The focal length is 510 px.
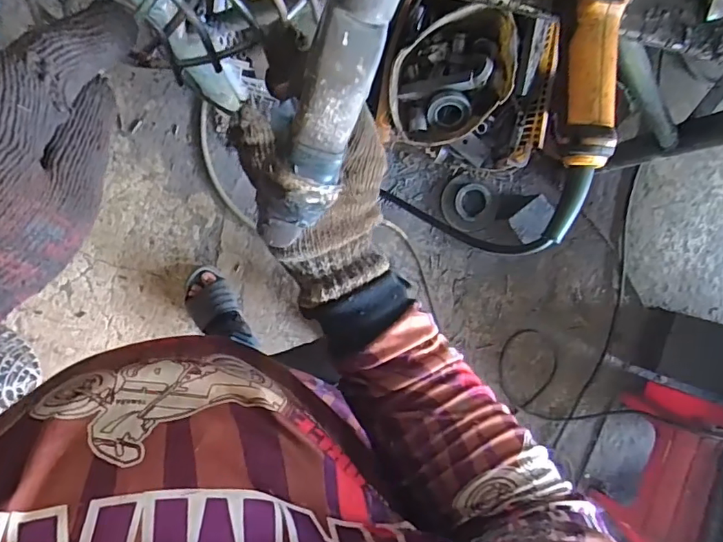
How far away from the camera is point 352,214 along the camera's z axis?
1.010ft

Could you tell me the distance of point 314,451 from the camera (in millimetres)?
283

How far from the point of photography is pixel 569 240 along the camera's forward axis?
4.105ft

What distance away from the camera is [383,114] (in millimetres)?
1055

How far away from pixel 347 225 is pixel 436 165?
0.919m

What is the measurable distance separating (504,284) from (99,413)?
3.572 ft

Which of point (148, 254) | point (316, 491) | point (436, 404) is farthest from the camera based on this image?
point (148, 254)

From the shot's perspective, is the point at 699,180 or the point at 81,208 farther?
the point at 699,180

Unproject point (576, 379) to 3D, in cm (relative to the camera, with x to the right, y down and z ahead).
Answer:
(53.4, 26.9, 127.2)

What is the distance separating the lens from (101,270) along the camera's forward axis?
120.3 centimetres

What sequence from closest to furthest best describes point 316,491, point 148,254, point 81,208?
1. point 81,208
2. point 316,491
3. point 148,254

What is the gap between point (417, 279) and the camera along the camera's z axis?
1234 mm

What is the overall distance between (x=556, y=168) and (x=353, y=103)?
41.39 inches

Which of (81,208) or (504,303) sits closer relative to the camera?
(81,208)

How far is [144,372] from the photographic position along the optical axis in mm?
280

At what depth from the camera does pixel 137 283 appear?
1210mm

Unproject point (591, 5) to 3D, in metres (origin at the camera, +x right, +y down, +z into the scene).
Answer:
(0.136, -0.157, 0.303)

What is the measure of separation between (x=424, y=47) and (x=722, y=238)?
33.03 inches

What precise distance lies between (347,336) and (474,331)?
3.157 feet

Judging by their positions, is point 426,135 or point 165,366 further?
point 426,135

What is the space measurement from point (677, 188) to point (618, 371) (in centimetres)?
45.9

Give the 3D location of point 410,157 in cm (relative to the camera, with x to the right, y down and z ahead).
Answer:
(11.4, -26.5, 119.5)

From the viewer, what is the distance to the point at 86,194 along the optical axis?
8.49 inches
